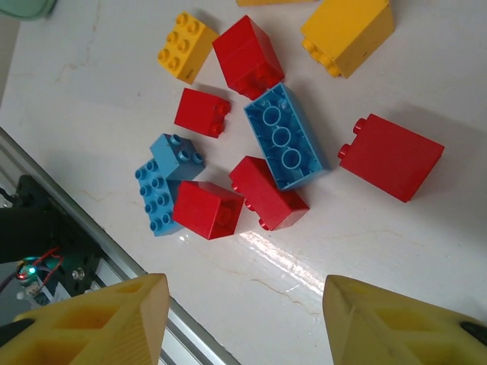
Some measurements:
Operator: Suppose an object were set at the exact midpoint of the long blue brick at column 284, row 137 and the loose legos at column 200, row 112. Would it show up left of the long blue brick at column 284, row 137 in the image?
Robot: yes
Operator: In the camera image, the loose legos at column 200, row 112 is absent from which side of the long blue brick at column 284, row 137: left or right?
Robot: right
